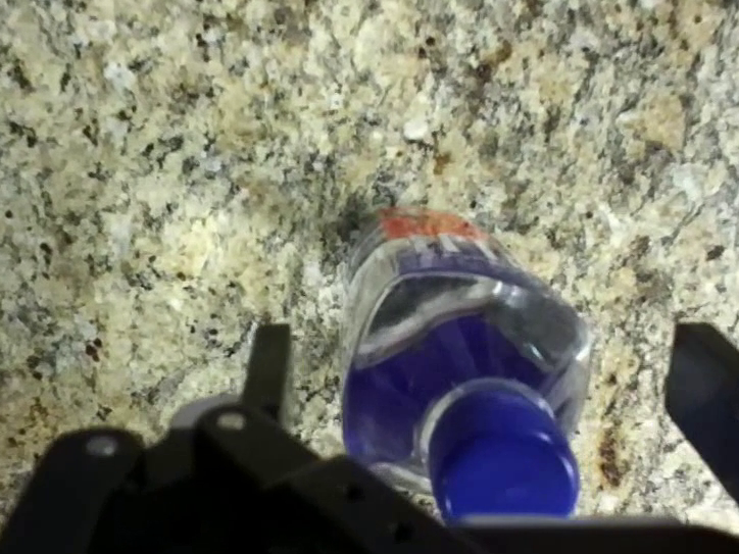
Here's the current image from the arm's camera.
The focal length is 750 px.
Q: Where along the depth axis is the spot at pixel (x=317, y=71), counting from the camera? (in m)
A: 0.305 m
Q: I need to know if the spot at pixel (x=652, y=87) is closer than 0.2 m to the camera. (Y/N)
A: N
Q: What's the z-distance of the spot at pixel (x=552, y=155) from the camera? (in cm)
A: 31.7 cm
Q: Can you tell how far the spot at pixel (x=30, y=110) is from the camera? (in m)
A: 0.304 m
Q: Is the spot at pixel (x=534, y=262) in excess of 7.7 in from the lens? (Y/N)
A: Y
